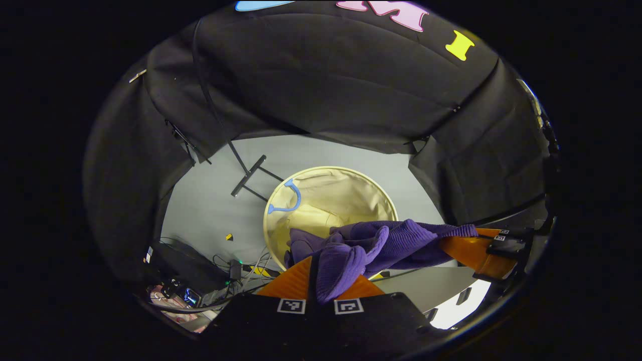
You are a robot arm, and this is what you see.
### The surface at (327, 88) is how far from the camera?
590 mm

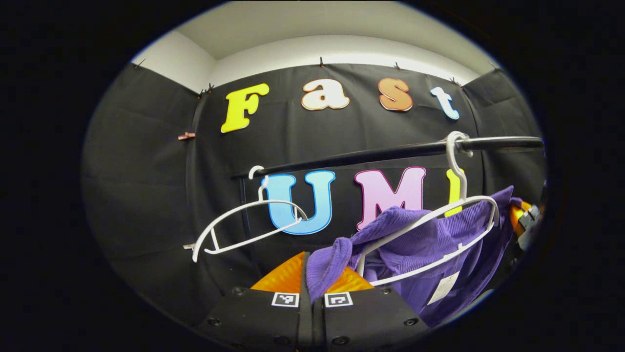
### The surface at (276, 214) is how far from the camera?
672 mm

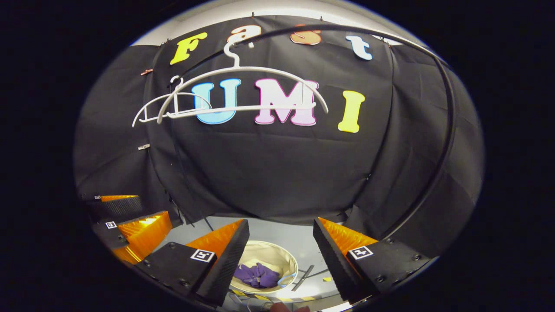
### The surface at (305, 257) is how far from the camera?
747 mm

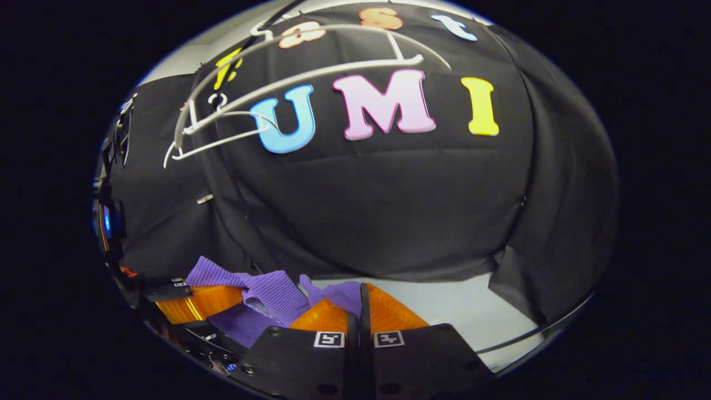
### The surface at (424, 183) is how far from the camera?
702 mm

